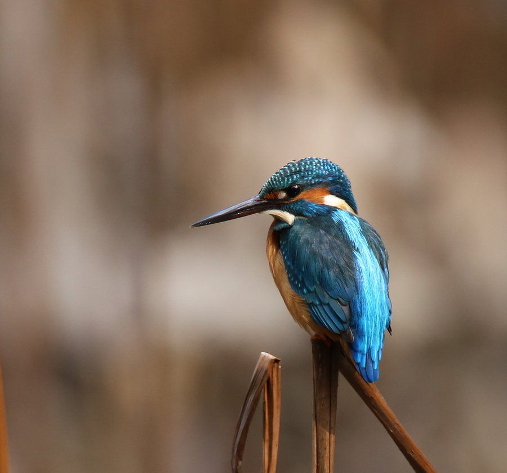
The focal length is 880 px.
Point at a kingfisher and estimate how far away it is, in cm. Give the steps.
Location: (324, 257)
Edges: (280, 169), (378, 377)
Size in pixels = √((378 − 280)² + (377 − 169)²) = 230 px
True size ≈ 10.0 cm
Depth = focal length × true size ÷ size in pixels = 880 × 10.0 ÷ 230 = 38.3 cm
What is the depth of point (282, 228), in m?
0.396
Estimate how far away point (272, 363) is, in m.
0.330
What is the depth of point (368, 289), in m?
0.377
